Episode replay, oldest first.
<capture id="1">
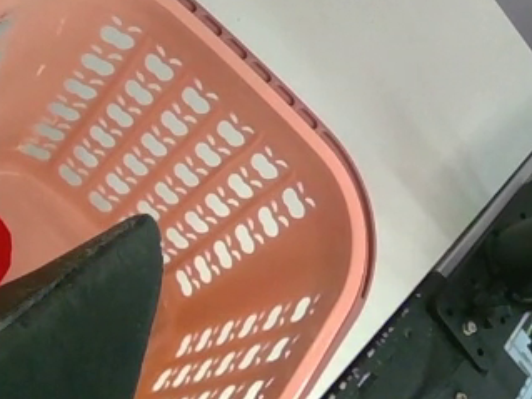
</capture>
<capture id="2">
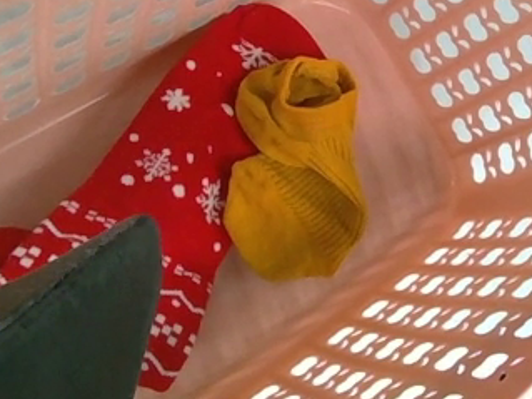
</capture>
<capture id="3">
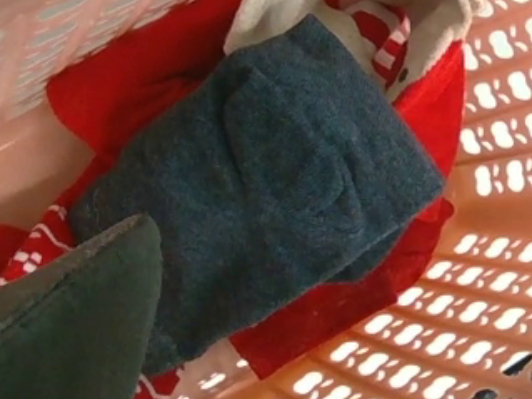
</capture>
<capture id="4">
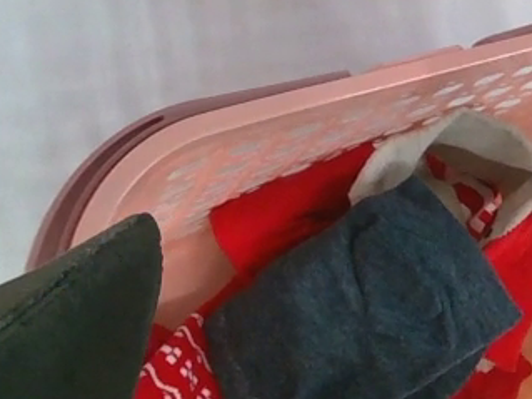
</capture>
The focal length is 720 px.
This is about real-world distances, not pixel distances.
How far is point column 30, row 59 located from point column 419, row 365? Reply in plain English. About 244 mm apart.
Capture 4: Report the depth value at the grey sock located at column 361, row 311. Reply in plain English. Roughly 294 mm from the viewpoint.
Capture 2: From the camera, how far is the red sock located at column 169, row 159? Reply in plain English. I'd say 320 mm.
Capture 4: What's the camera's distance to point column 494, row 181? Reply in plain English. It's 354 mm away.
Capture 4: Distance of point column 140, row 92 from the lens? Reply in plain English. Its depth is about 393 mm.
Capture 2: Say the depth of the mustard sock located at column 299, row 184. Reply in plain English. 347 mm.
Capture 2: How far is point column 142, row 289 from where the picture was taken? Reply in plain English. Depth: 144 mm.
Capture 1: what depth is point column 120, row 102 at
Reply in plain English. I'd estimate 369 mm.
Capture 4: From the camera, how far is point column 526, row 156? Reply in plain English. It's 315 mm away.
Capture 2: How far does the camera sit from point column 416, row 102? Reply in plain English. Somewhere near 400 mm.
